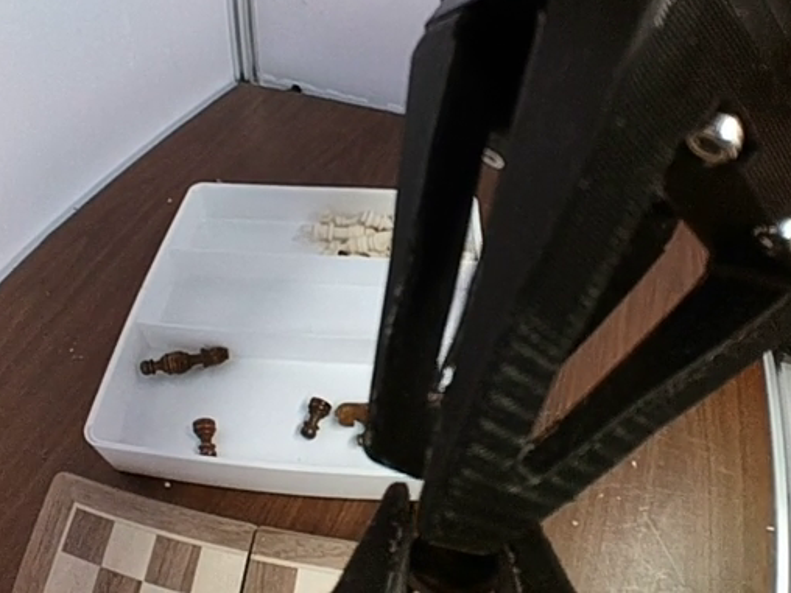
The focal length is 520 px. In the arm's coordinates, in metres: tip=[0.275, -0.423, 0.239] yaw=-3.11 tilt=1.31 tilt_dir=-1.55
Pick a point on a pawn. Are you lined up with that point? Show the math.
Pawn: at (204, 428)
Where the gripper would land if lowered straight down: (454, 506)
Offset right in the image ≈ -0.151 m
Offset up in the image ≈ 0.116 m
Image right, in the arm's axes = (cos(yaw), sin(yaw)) = (cos(-3.11), sin(-3.11)) = (-1.000, -0.032)
Image up, in the arm's axes = (-sin(yaw), cos(yaw)) = (0.032, -1.000)
Move = offset right · image right + offset up · image up = -0.151 · (-1.000, -0.032) + 0.116 · (0.032, -1.000) = (0.155, -0.111) m
New position = tip + move = (0.275, -0.423) + (0.155, -0.111) = (0.430, -0.534) m
Distance to move = √(0.155² + (-0.111)²) = 0.191 m
Lined up (within 0.02 m)? 0.191 ≥ 0.02, so no
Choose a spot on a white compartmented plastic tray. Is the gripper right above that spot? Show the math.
White compartmented plastic tray: at (239, 282)
Where the gripper would land if lowered straight down: (454, 506)
Offset right in the image ≈ -0.162 m
Offset up in the image ≈ 0.247 m
Image right, in the arm's axes = (cos(yaw), sin(yaw)) = (cos(-3.11), sin(-3.11)) = (-1.000, -0.032)
Image up, in the arm's axes = (-sin(yaw), cos(yaw)) = (0.032, -1.000)
Move = offset right · image right + offset up · image up = -0.162 · (-1.000, -0.032) + 0.247 · (0.032, -1.000) = (0.170, -0.242) m
New position = tip + move = (0.275, -0.423) + (0.170, -0.242) = (0.445, -0.665) m
Distance to move = √(0.170² + (-0.242)²) = 0.296 m
Lined up (within 0.02 m)? 0.296 ≥ 0.02, so no
